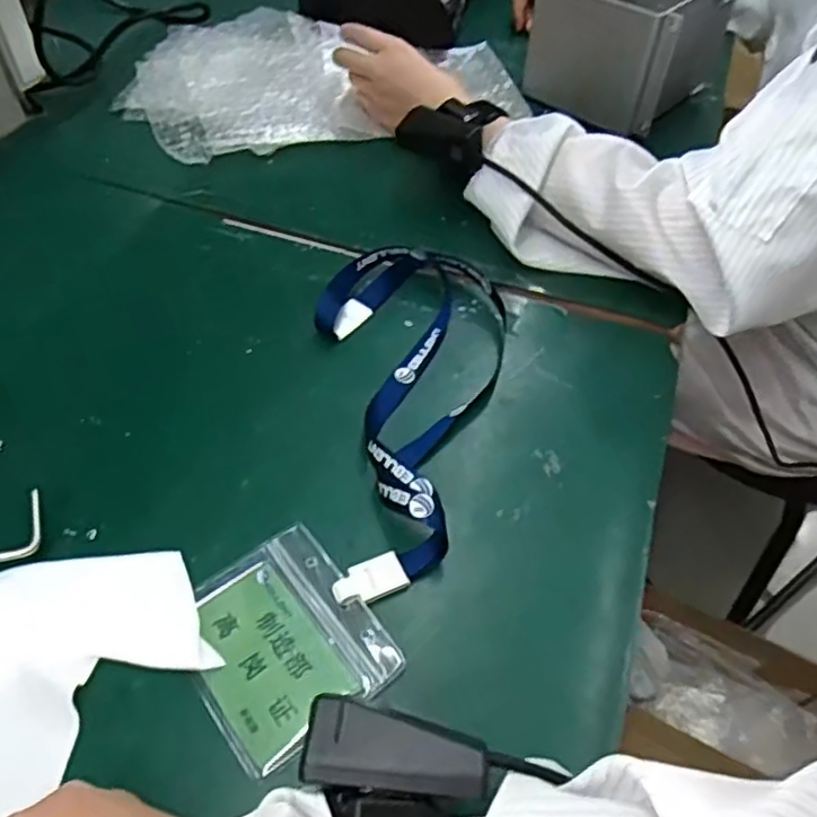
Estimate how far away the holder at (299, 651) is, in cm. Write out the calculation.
Edges: (210, 716), (362, 600)
Physical span ≈ 9.5 cm
Apparent span = √((362 − 210)² + (716 − 600)²) = 191 px
Focal length ≈ 710 px
Distance from the camera = focal length × physical span / apparent span = 710 × 9.5 / 191 = 35.3 cm
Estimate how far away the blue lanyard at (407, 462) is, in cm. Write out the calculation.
Edges: (393, 246), (418, 580)
Physical span ≈ 20.6 cm
Apparent span = √((418 − 393)² + (580 − 246)²) = 335 px
Distance from the camera = focal length × physical span / apparent span = 710 × 20.6 / 335 = 43.7 cm
